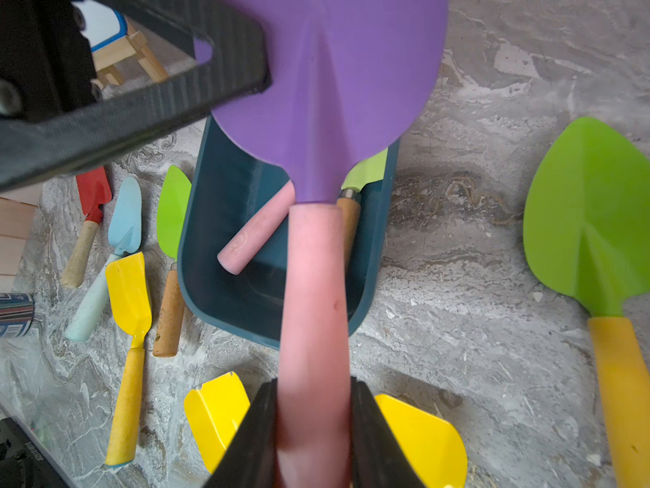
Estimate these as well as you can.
Question: Estimate the distance from the camera to the point at (413, 262). Give it in cm. Digits only.
Answer: 22

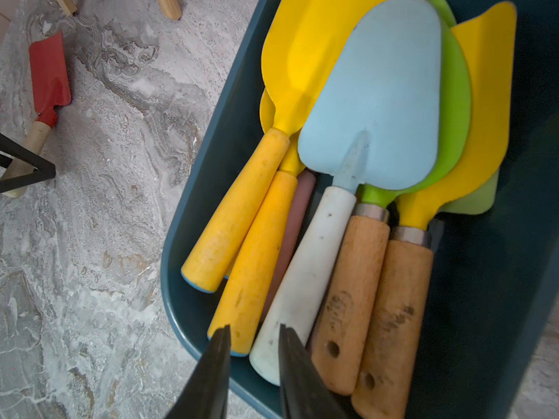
Question: Estimate the distance from the camera to the point at (354, 131). Give it in cm. Digits only.
Answer: 14

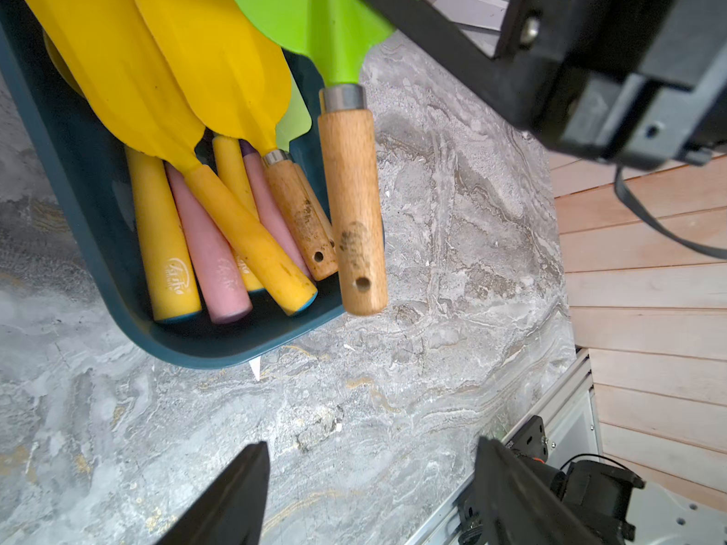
Question: Estimate the distance from the camera to the point at (726, 486). Give it in cm. Digits only.
Answer: 47

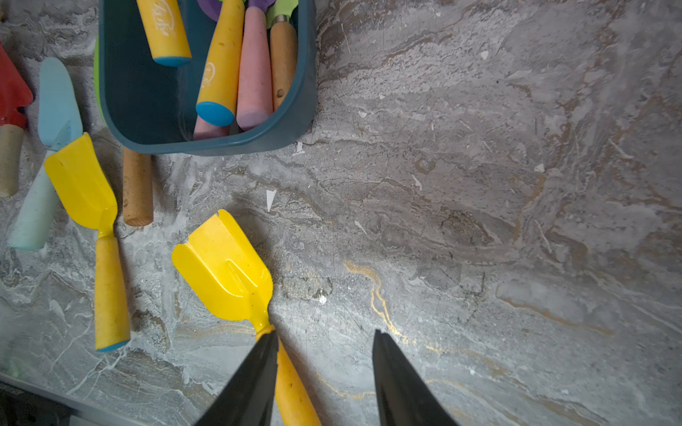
Question: Estimate the distance from the camera to the point at (164, 61). Give it in cm. Digits only.
Answer: 17

